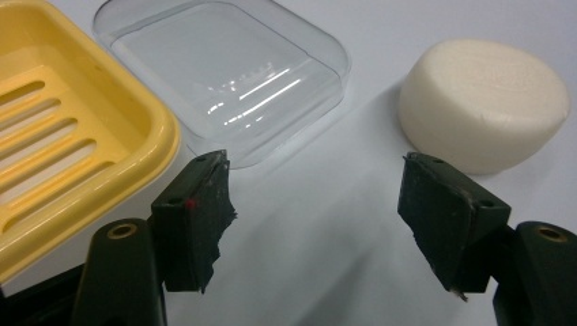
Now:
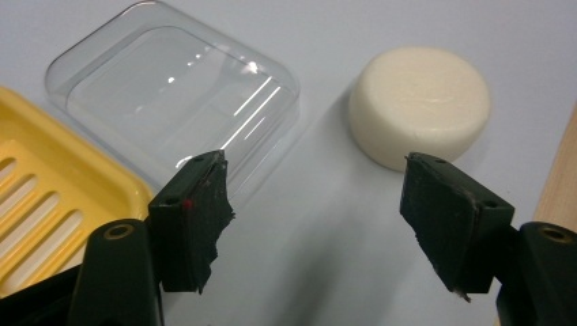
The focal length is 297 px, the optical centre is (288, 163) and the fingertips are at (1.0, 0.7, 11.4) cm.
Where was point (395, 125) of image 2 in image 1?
[459, 104]
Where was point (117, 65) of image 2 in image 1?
[167, 25]
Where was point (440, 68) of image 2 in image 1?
[511, 61]
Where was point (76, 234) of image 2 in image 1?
[83, 162]
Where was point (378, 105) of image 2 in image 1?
[440, 82]
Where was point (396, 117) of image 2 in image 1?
[461, 96]
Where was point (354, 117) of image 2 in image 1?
[406, 100]
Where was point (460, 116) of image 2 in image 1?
[536, 106]
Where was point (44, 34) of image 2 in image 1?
out of view
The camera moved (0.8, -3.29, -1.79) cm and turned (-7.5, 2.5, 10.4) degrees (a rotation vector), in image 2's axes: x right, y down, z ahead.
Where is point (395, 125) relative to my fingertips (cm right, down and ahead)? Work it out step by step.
Same point in image 1: (459, 104)
Lens distortion: small
Without the rotation = (459, 104) rotated by (7.5, -2.5, -10.4) degrees = (432, 35)
Shift in y = 35 - 125 = -90 px
Pixels from centre = 35 - 163 = -128 px
Depth = (focal length × move down - pixels from centre × move ahead) / shift = (297 × (-3.29) - (-128) × (-1.79)) / (-90) = (-977.13 - 229.12) / (-90) = -1206.25 / (-90) = 13.4 cm
Right of the camera = (x - centre x) × depth / focal length = (395 - 288) × 13.4 / 297 = 4.8 cm
Down from the camera = (y - centre y) × depth / focal length = (125 - 163) × 13.4 / 297 = -1.7 cm
From the fingertips = (right, down, depth) - fingertips = (4.8, -1.7, 13.4) - (1.0, 0.7, 11.4) = (3.8, -2.4, 2.0) cm
Between the fingers? no
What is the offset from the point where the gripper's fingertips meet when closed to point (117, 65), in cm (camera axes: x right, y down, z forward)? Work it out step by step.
Same point in image 1: (167, 25)
Lens distortion: small
Without the rotation = (167, 25) rotated by (7.5, -2.5, -10.4) degrees = (114, -1)
Shift in y = -1 - 65 = -66 px
Pixels from centre = -1 - 163 = -164 px
Depth = (focal length × move down - pixels from centre × move ahead) / shift = (297 × (-3.29) - (-164) × (-1.79)) / (-66) = (-977.13 - 293.56) / (-66) = -1270.69 / (-66) = 19.3 cm
Right of the camera ≈ -11.3 cm
Down from the camera ≈ -6.4 cm
From the fingertips = (right, down, depth) - fingertips = (-11.3, -6.4, 19.3) - (1.0, 0.7, 11.4) = (-12.3, -7.1, 7.9) cm
Between the fingers? no
